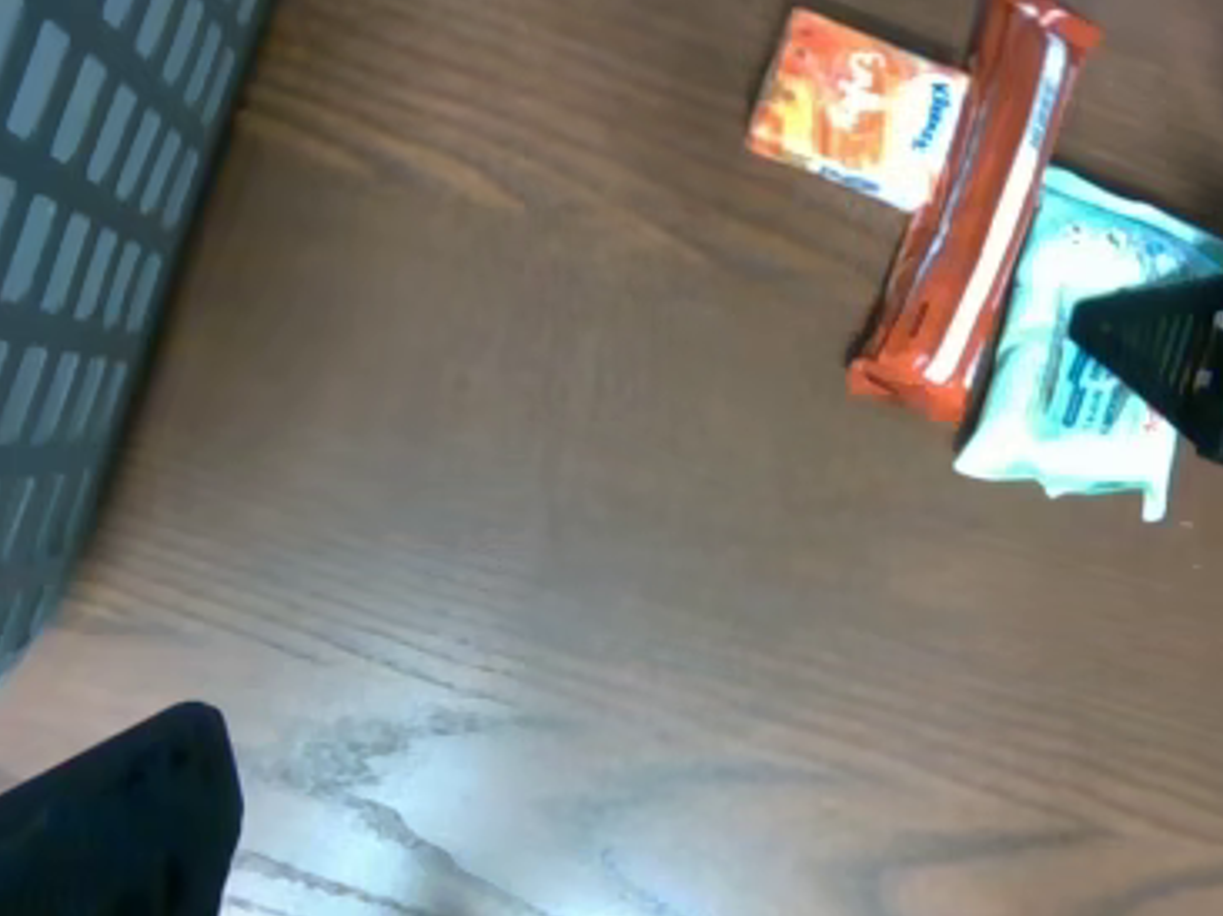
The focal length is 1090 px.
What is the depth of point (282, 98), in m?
0.42
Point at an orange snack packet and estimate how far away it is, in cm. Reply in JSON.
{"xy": [950, 279], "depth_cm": 42.3}
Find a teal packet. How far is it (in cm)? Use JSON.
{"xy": [1067, 432], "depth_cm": 42.6}
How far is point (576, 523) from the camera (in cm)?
42.0
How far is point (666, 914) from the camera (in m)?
0.41
